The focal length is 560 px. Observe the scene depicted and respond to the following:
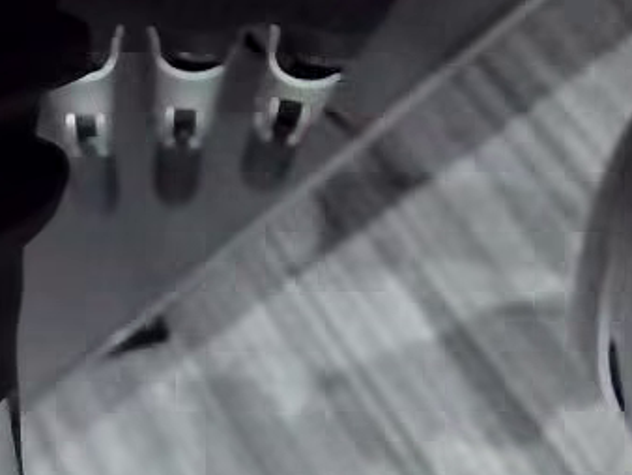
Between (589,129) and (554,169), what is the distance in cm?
4.3

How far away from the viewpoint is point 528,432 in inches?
23.03

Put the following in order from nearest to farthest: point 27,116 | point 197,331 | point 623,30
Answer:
point 27,116
point 623,30
point 197,331

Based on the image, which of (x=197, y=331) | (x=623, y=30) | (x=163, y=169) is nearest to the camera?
(x=163, y=169)

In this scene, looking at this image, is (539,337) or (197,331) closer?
(539,337)

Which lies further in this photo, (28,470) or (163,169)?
(28,470)

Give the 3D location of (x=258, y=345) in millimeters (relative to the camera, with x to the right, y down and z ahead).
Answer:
(-68, 128, 675)

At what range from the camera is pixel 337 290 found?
648mm

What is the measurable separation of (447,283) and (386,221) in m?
0.089

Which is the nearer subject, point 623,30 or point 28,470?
point 623,30

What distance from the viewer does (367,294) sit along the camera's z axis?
0.636m

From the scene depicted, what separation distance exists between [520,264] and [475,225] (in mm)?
55

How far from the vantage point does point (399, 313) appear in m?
0.626

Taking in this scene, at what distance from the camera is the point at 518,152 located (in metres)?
0.600

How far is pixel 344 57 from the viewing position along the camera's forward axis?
108 millimetres

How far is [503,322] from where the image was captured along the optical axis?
59.6cm

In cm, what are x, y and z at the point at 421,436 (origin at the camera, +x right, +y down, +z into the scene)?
(10.8, 20.8, 61.3)

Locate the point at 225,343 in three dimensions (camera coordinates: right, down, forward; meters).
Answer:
(-0.112, 0.130, 0.690)

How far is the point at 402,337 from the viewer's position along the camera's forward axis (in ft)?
2.044

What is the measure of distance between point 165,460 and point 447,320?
15.86 inches

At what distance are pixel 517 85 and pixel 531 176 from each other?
0.292 ft

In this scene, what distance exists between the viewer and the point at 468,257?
1.994ft

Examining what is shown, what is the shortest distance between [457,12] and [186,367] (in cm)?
58.5
